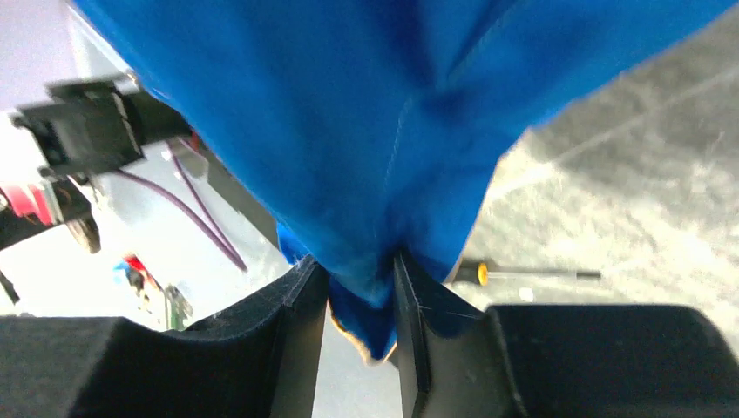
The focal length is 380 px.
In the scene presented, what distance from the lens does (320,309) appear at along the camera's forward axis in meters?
0.126

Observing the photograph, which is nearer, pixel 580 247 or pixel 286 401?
pixel 286 401

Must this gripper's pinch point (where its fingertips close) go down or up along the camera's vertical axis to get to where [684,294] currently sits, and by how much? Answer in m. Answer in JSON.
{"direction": "down", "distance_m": 0.031}

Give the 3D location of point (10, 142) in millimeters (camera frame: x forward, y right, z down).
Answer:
(319, -312, -55)

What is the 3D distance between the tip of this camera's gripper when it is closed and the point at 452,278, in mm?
165

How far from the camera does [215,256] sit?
586mm

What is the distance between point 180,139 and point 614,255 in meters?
0.467

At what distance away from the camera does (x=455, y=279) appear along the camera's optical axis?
296mm

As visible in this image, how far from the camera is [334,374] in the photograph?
50.0 centimetres

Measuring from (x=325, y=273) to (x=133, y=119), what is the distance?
13.99 inches

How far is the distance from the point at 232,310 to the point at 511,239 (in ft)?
0.720

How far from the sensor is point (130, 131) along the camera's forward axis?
374mm

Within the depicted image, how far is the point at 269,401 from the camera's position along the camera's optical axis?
6.8cm

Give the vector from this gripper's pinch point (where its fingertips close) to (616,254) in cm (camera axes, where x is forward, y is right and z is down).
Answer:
(7.8, 15.1, 1.0)

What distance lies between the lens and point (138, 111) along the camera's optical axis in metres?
0.386

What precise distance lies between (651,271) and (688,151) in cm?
7.3

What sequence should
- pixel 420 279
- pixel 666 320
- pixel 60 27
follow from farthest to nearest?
1. pixel 60 27
2. pixel 420 279
3. pixel 666 320

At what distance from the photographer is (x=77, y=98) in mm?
341

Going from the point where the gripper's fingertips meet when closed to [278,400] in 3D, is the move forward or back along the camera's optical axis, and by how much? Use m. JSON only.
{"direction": "back", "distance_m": 0.076}

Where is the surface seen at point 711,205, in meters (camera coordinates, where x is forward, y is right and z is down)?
(0.189, 0.170, -0.001)

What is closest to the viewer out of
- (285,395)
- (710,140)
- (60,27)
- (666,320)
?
(666,320)

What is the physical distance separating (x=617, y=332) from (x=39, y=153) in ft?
1.428

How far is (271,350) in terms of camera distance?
71 millimetres

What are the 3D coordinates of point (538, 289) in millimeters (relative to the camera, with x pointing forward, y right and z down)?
(268, 116, 59)

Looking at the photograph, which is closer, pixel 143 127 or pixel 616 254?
pixel 616 254

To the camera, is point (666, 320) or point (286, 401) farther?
point (286, 401)
